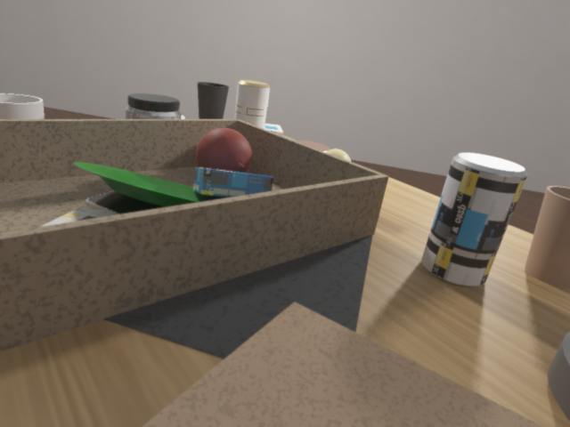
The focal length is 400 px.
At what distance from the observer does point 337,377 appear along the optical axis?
0.23 m

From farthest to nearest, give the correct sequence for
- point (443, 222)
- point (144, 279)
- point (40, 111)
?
point (40, 111) → point (443, 222) → point (144, 279)

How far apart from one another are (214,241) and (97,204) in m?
0.18

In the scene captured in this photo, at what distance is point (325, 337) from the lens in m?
0.26

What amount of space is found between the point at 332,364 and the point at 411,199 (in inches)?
17.79

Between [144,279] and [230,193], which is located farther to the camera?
[230,193]

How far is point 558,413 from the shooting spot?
26.0 cm

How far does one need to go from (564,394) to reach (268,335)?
19.5 cm

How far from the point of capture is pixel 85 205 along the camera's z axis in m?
0.44

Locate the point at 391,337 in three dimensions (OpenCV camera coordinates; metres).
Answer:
(0.082, 0.096, 0.307)

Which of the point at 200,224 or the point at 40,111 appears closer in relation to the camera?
the point at 200,224

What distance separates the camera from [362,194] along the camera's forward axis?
43.5cm

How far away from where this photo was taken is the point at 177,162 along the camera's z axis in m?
0.60

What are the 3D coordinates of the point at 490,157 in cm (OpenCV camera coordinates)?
(20.3, -5.5, 39.4)

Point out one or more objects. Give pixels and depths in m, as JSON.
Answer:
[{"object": "plate", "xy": [146, 183], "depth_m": 0.481}, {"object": "box", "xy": [230, 182], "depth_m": 0.454}, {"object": "can", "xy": [472, 218], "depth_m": 0.367}, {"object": "cup", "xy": [211, 100], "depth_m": 0.846}]

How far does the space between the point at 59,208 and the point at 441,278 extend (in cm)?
40.3

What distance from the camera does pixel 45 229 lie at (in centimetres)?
23.5

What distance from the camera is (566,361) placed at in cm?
26.2
